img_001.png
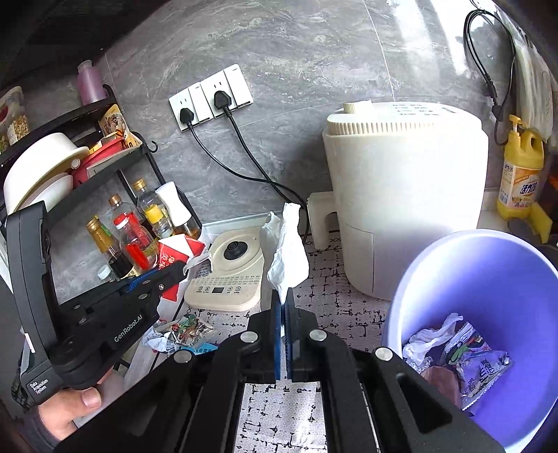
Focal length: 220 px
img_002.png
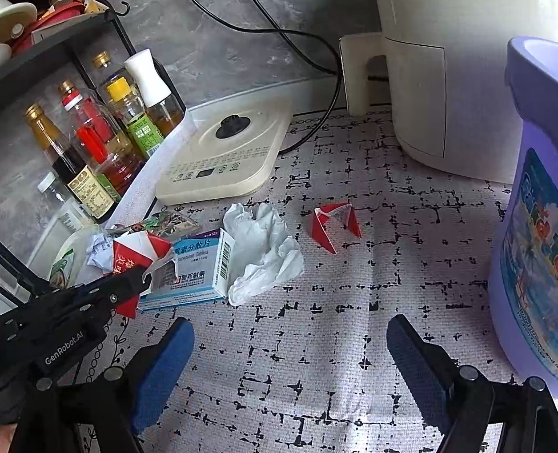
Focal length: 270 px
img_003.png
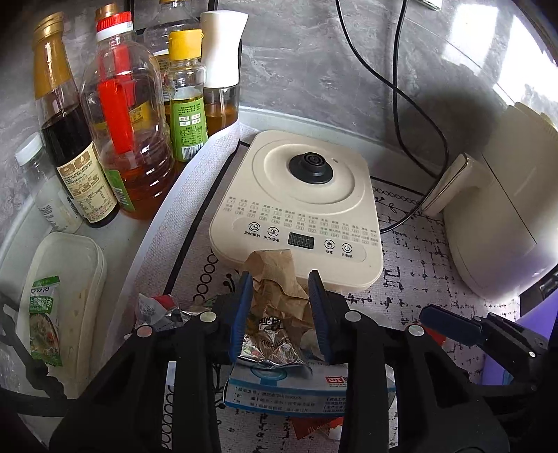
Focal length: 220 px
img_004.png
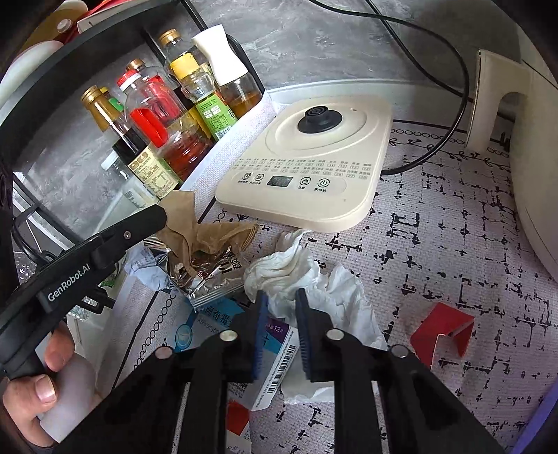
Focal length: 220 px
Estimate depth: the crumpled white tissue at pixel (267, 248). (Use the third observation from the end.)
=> 23.6cm
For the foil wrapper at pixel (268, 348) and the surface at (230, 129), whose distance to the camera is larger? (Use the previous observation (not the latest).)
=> The surface at (230, 129)
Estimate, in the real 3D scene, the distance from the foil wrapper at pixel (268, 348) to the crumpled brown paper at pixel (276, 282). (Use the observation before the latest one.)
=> 4.4cm
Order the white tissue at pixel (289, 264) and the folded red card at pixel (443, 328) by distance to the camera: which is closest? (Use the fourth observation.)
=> The folded red card
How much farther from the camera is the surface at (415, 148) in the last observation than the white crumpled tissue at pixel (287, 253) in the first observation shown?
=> 6.5cm
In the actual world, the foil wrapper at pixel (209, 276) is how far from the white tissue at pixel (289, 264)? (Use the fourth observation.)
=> 6.2cm
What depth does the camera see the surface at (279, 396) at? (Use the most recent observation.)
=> 12.1cm
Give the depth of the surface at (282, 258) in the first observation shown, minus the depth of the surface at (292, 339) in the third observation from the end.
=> -6.3cm
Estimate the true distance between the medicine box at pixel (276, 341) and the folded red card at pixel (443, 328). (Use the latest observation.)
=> 9.9cm
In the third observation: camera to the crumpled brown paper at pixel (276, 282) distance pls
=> 13.3cm
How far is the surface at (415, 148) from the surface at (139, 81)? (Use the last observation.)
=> 35.6cm
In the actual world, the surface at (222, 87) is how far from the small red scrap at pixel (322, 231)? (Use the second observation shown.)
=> 36.8cm
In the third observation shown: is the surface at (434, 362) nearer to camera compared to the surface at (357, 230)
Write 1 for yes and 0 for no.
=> 1
